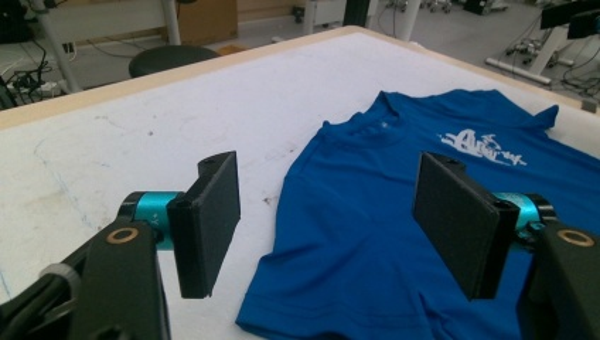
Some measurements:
Determine whether the point at [146, 296] or the point at [490, 230] is closer to the camera.
point at [146, 296]
Tell me how far into the scene the point at [137, 169] sits, measured from the camera. Measure in cm. No need to be exact. Just the number.
28
Give the pixel coordinates of the shirt.
[395, 142]
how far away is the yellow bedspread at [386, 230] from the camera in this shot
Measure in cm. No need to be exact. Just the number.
Yellow bedspread not found
